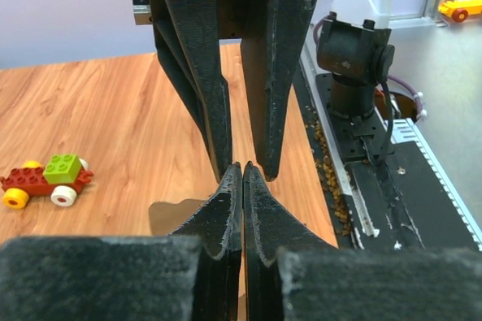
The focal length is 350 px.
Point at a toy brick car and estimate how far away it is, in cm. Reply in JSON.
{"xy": [58, 180], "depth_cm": 42.7}
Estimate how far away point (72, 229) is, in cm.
41.3
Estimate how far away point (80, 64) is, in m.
0.715
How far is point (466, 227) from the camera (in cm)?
37.0
